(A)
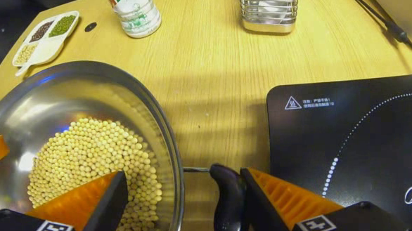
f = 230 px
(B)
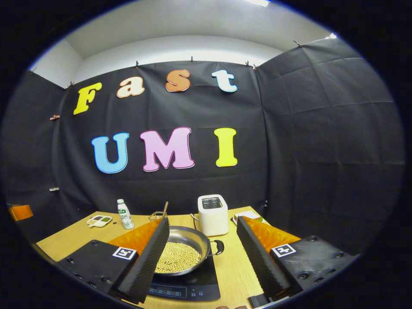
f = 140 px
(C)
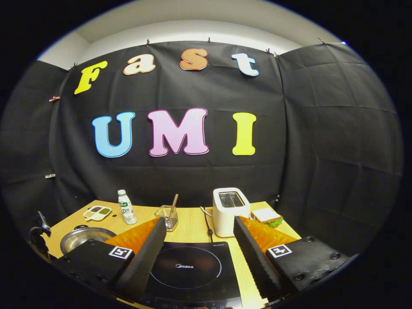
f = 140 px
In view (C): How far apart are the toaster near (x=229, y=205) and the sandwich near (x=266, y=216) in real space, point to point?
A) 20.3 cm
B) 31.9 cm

A

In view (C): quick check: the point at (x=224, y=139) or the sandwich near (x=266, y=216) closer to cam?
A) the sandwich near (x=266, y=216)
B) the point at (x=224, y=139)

A

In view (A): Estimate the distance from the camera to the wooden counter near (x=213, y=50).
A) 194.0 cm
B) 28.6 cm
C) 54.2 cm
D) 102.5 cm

B

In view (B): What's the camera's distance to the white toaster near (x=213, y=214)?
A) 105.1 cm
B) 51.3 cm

B

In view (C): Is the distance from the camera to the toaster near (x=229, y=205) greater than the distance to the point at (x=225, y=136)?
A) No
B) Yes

A

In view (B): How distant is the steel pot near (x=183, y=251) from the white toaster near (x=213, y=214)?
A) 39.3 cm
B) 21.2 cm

B

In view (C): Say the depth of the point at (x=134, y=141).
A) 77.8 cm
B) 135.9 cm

A

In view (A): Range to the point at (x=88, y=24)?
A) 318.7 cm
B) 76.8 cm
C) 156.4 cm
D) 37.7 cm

D

